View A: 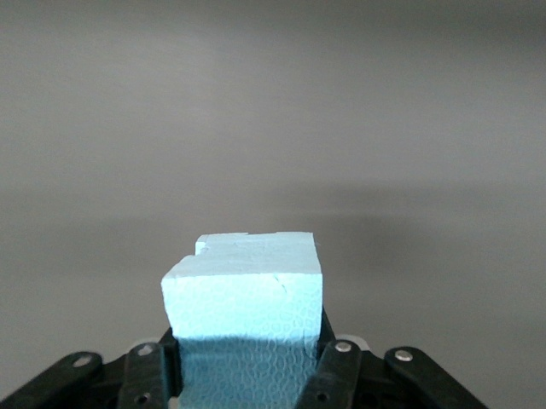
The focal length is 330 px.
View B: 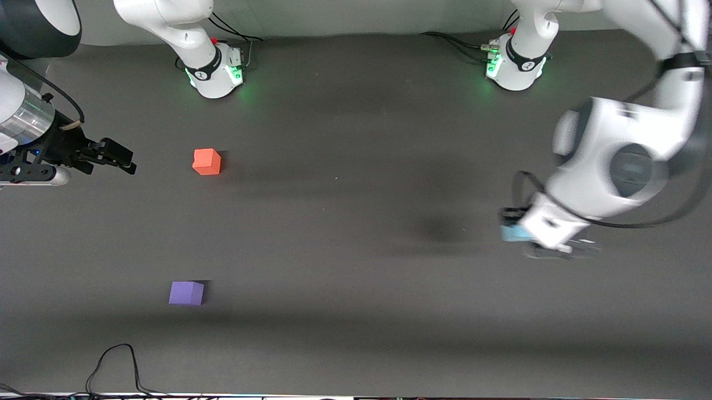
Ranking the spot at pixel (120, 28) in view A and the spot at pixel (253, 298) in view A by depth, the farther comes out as the spot at pixel (120, 28) in view A.
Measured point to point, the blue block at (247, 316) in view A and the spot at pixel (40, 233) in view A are 424 millimetres apart.
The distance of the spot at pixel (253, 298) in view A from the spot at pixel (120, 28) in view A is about 380 millimetres.
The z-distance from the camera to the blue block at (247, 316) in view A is 118 millimetres.
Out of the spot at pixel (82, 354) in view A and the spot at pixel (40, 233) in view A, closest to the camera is the spot at pixel (82, 354) in view A.
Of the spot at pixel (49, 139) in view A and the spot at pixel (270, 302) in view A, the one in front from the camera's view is the spot at pixel (270, 302) in view A.
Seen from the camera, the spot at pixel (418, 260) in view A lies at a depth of 426 millimetres.
